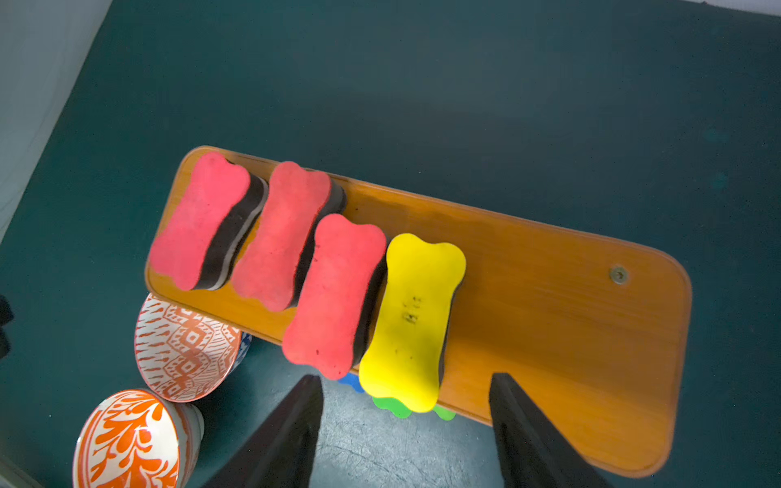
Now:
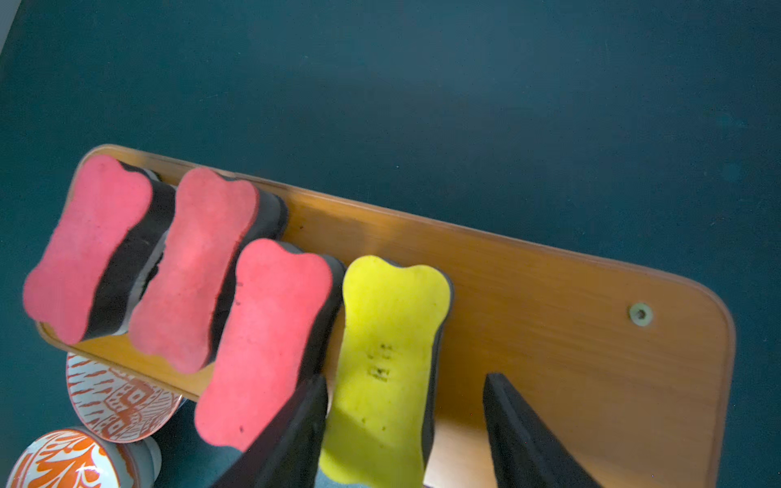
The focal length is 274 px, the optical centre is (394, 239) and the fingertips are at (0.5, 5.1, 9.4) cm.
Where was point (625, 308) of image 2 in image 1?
[607, 271]
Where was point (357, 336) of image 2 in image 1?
[395, 290]
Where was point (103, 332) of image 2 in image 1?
[206, 284]
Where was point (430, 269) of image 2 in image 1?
[452, 245]
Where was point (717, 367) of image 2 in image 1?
[678, 315]
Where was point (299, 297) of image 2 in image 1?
[361, 256]
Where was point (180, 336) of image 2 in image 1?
[271, 283]
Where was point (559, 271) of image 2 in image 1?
[554, 243]
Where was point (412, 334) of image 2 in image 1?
[436, 291]
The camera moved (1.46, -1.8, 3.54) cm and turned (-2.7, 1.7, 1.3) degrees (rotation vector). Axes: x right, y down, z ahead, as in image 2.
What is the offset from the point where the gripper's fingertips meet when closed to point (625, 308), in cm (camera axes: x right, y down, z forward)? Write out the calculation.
Match in image 1: (607, 271)
Lens distortion: small
Corrected for the turn = (607, 271) rotated by (2.7, -1.7, -1.3) degrees = (594, 253)
Disparity in y = 253 - 308 = -55 px
Pixels from centre = 253 - 239 = 14 px
Depth = (focal length × move down - pixels from centre × move ahead) / disparity = (274 × (-1.8) - 14 × 3.54) / (-55) = (-493.2 - 49.56) / (-55) = -542.76 / (-55) = 9.9 cm
Right of the camera ≈ 8.3 cm
Down from the camera ≈ 2.3 cm
From the fingertips = (right, down, depth) - fingertips = (8.3, 2.3, 9.9) - (0.5, 5.1, 9.4) = (7.8, -2.8, 0.5) cm
Would closing now pinch that exact spot? no
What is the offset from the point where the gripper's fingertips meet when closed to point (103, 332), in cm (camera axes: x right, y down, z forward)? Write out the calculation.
Match in image 1: (206, 284)
Lens distortion: small
Corrected for the turn = (206, 284) rotated by (2.7, -1.7, -1.3) degrees = (196, 276)
Disparity in x = 196 - 103 = 93 px
Pixels from centre = 196 - 394 = -198 px
Depth = (focal length × move right - pixels from centre × move ahead) / disparity = (274 × 1.46 - (-198) × 3.54) / 93 = (400.04 - (-700.92)) / 93 = 1100.96 / 93 = 11.8 cm
Right of the camera ≈ -12.6 cm
Down from the camera ≈ 3.7 cm
From the fingertips = (right, down, depth) - fingertips = (-12.6, 3.7, 11.8) - (0.5, 5.1, 9.4) = (-13.1, -1.4, 2.4) cm
Would closing now pinch that exact spot? no
